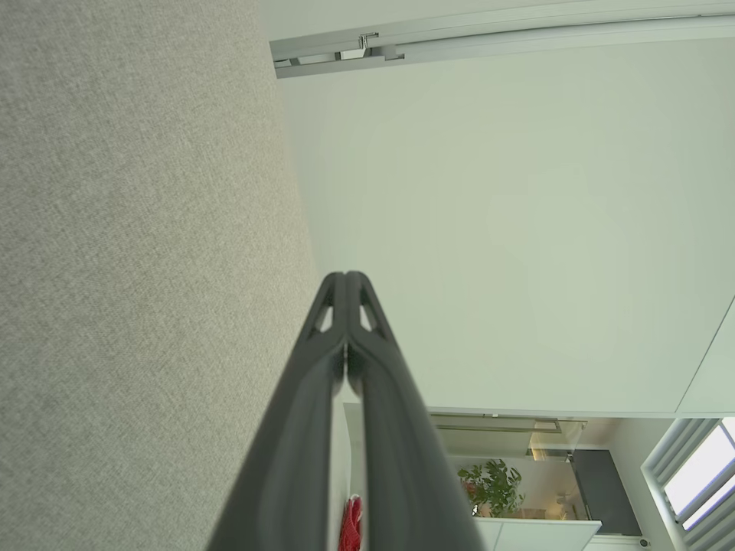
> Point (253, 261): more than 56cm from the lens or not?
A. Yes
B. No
B. No
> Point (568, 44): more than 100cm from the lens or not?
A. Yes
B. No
B. No
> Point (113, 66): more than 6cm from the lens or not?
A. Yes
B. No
A. Yes
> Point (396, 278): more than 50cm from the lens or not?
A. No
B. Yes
B. Yes
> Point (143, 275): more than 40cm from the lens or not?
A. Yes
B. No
B. No
